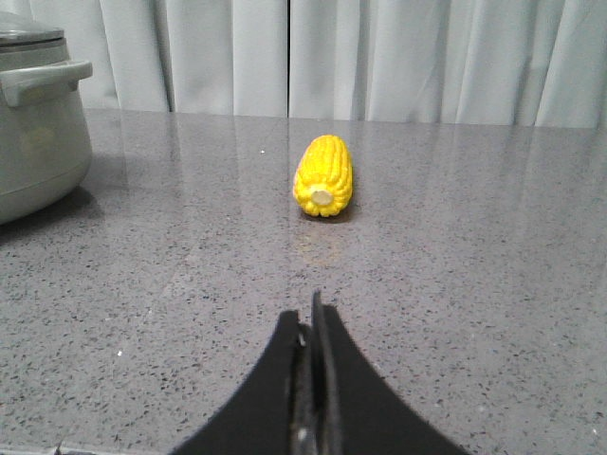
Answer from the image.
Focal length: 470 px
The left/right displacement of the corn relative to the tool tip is 14 millimeters to the right.
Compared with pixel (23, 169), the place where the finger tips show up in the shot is lower.
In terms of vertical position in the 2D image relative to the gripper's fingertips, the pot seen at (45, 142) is further up.
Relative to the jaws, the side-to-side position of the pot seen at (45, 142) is 202 millimeters to the left.
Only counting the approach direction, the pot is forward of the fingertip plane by 261 millimeters.
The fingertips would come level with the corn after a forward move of 275 millimeters.
